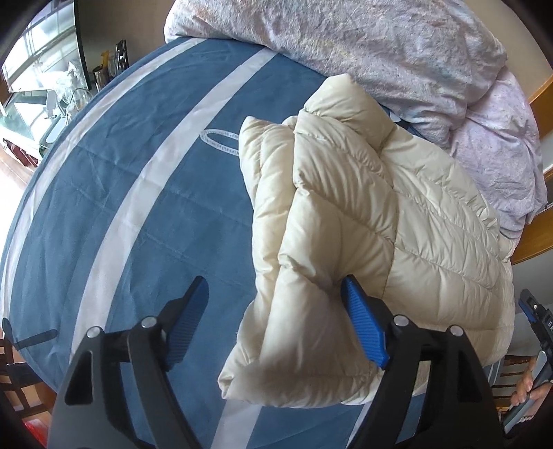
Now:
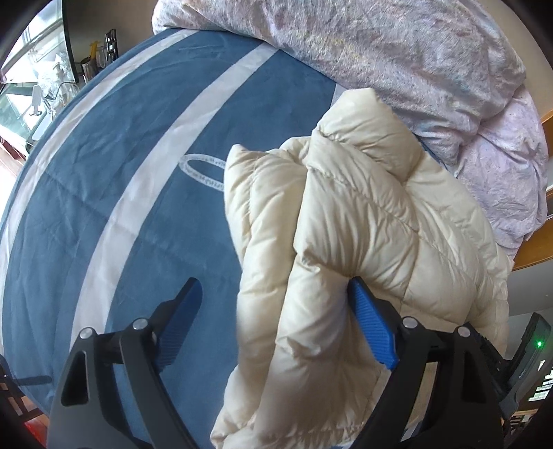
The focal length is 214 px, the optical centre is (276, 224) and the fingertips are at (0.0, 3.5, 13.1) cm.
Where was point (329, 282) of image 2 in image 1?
[320, 206]
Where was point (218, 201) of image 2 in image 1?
[232, 162]
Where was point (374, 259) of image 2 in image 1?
[365, 195]
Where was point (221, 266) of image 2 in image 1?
[235, 211]
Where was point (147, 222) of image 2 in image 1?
[172, 177]
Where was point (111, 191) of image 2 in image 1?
[142, 156]
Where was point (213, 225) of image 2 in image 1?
[228, 179]
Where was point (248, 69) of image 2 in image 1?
[252, 69]
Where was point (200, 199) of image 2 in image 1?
[217, 161]
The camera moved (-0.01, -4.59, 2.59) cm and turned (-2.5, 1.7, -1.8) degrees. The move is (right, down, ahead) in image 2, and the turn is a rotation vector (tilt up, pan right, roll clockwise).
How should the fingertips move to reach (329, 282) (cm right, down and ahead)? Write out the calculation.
In image 1: (320, 206)
Lens distortion: small
Without the rotation = (320, 206) rotated by (2.5, -1.7, 1.8) degrees = (314, 198)
Disparity in y = 198 - 282 = -84 px
Pixels from centre = 198 - 224 = -26 px
Depth = (focal length * move down - pixels from centre * move ahead) / disparity = (214 * (-4.59) - (-26) * 2.59) / (-84) = (-982.26 - (-67.34)) / (-84) = -914.92 / (-84) = 10.9 cm
Right of the camera ≈ 2.8 cm
Down from the camera ≈ 3.1 cm
From the fingertips = (right, down, depth) - fingertips = (2.8, 3.1, 10.9) - (0.0, 3.5, 13.1) = (2.8, -0.4, -2.2) cm
Would closing now pinch that exact spot? maybe
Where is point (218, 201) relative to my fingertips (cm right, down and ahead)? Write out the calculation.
In image 1: (232, 162)
Lens distortion: too large to triangulate
Estimated depth ≈ 14.7 cm
Right of the camera = (x - centre x) * depth / focal length = (218 - 276) * 14.7 / 214 = -4.0 cm
Down from the camera = (y - centre y) * depth / focal length = (201 - 224) * 14.7 / 214 = -1.6 cm
From the fingertips = (right, down, depth) - fingertips = (-4.0, -1.6, 14.7) - (0.0, 3.5, 13.1) = (-4.0, -5.1, 1.6) cm
Would closing now pinch that exact spot? no
